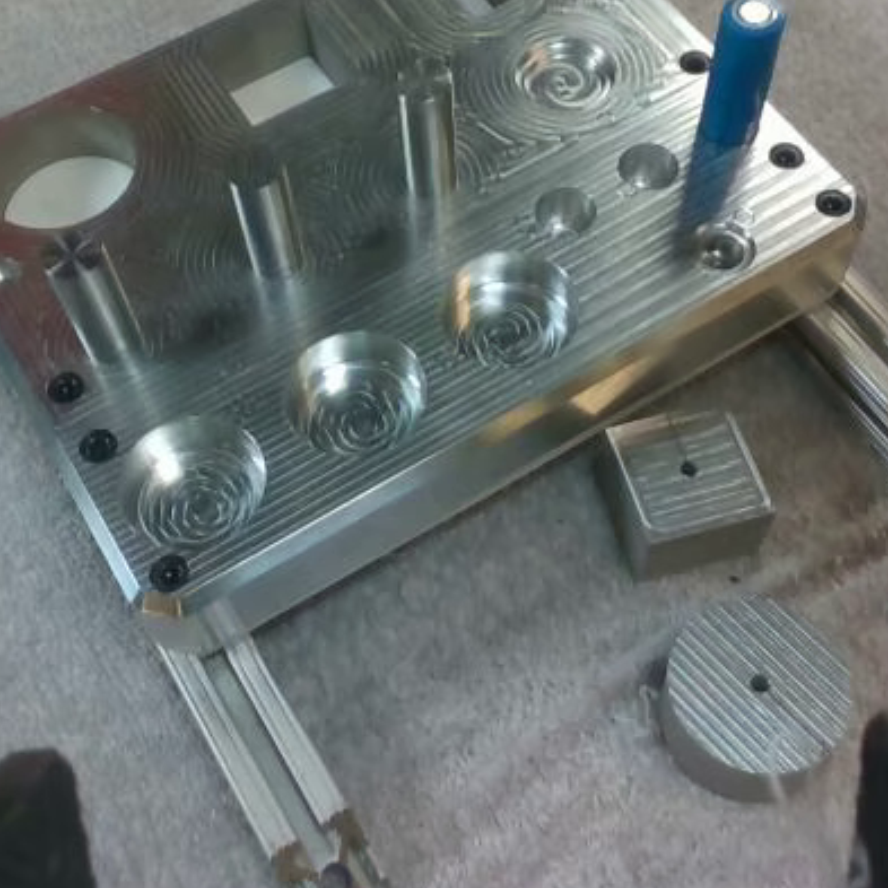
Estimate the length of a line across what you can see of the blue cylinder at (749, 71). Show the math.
Physical size ~ 1.8 cm
Endpoints: (713, 62), (772, 77)
Size in the image = sqrt((772 - 713)**2 + (77 - 62)**2) = 61 px
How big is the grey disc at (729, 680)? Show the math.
Physical size ~ 4.9 cm
Endpoints: (680, 632), (816, 767)
Size in the image = sqrt((816 - 680)**2 + (767 - 632)**2) = 192 px
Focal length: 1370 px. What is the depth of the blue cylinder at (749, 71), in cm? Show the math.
Distance = focal length * physical size / size in the image = 1370 * 1.8 / 61 = 40.4 cm
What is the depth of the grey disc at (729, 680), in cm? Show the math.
Distance = focal length * physical size / size in the image = 1370 * 4.9 / 192 = 35.0 cm
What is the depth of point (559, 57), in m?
0.451
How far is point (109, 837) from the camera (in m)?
0.388
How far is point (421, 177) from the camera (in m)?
0.416
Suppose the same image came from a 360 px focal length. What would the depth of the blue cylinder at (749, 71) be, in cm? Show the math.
Distance = focal length * physical size / size in the image = 360 * 1.8 / 61 = 10.6 cm
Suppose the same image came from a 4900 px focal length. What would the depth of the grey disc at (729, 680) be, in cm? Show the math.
Distance = focal length * physical size / size in the image = 4900 * 4.9 / 192 = 125.1 cm
